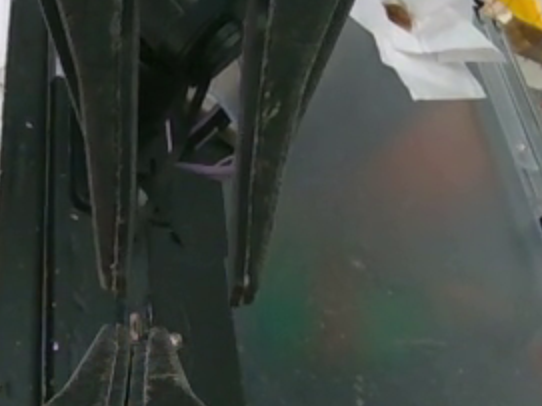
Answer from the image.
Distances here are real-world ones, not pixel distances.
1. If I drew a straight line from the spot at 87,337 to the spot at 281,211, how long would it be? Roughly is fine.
21 cm
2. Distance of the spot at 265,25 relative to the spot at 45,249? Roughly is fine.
35 cm
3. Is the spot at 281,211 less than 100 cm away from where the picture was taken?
yes
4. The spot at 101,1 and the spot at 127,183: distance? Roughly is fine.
3 cm
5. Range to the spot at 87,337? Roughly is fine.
43 cm
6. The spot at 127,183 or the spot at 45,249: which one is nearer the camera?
the spot at 127,183
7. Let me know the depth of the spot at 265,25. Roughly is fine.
13 cm
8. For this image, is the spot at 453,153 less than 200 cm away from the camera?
yes
